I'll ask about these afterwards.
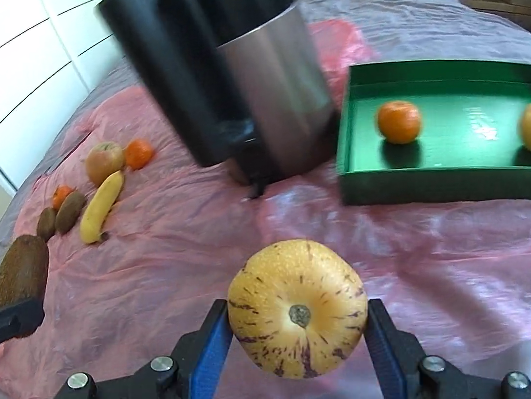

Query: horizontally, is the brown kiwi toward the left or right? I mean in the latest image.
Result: left
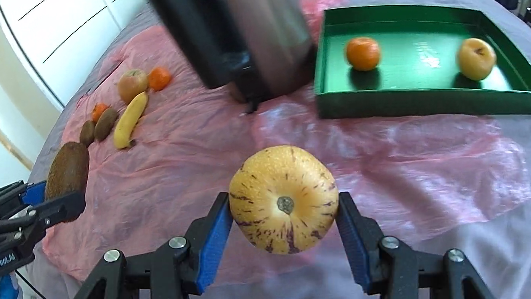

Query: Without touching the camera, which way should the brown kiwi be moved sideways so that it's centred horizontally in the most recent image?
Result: right
